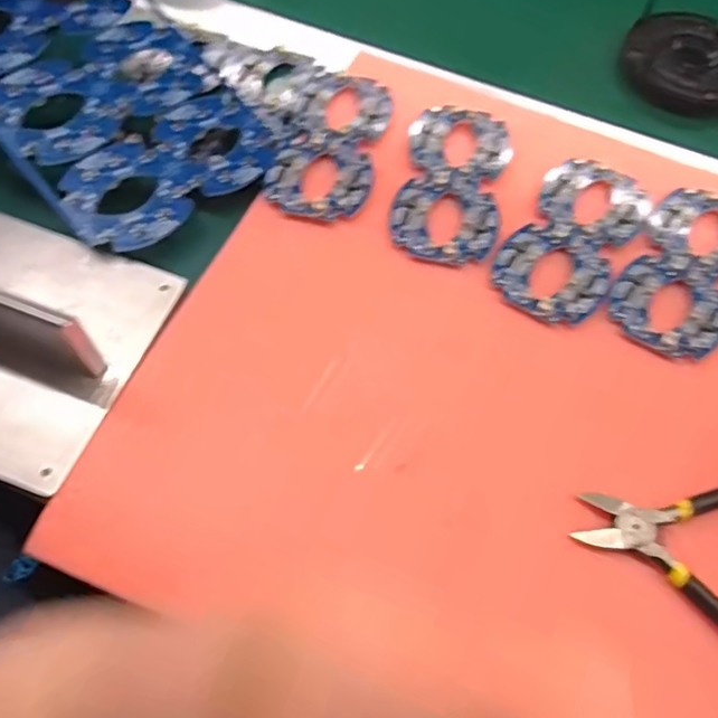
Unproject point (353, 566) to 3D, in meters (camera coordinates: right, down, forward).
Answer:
(-0.002, 0.101, 0.312)

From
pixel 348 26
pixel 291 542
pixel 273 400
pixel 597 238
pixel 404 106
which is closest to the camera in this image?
pixel 291 542

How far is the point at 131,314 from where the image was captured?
0.373 meters

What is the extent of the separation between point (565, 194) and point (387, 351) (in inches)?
6.40

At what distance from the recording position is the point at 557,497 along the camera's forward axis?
324mm

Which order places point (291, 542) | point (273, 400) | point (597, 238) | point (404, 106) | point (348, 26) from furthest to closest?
point (348, 26) → point (404, 106) → point (597, 238) → point (273, 400) → point (291, 542)

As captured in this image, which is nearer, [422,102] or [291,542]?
[291,542]

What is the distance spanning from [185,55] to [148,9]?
0.046m

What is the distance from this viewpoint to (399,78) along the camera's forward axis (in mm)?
464

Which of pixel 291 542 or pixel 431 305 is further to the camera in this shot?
pixel 431 305

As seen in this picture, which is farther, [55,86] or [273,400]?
[55,86]

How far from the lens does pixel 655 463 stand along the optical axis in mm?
330

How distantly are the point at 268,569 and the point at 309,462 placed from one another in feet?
0.185

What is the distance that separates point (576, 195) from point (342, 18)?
1.365ft

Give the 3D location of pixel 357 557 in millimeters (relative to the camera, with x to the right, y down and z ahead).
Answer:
(-1, 97, 314)

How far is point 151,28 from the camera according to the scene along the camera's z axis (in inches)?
17.40

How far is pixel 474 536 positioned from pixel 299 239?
0.666 feet

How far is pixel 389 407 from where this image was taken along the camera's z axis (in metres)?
0.348

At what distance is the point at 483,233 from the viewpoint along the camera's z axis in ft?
1.309

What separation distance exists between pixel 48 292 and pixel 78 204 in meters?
0.055

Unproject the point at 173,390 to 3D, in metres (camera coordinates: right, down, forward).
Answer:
(-0.099, 0.017, 0.351)

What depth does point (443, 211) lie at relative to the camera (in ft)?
1.333

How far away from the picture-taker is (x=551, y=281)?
38.4 cm
